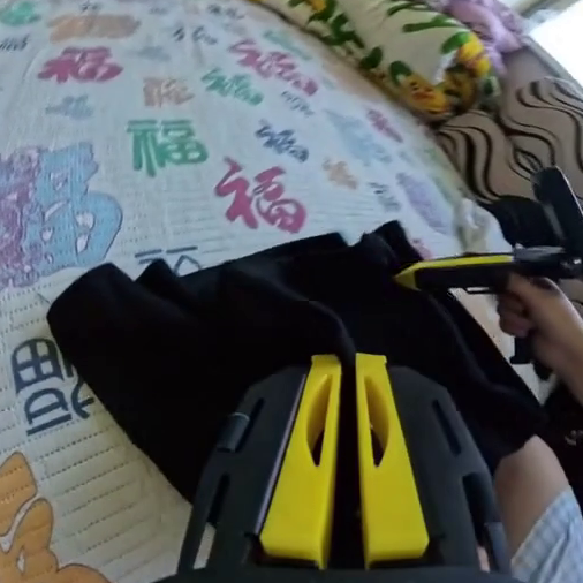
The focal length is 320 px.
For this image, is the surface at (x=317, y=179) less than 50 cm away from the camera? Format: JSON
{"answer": false}
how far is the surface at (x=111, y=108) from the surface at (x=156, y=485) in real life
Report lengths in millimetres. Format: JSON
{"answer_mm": 540}
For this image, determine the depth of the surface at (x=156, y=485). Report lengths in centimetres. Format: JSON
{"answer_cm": 25.4}
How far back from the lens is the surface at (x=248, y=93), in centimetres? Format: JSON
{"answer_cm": 64.8}
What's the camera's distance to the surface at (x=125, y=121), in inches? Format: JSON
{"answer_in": 17.8}
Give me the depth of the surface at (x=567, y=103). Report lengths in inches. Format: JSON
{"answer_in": 37.1}
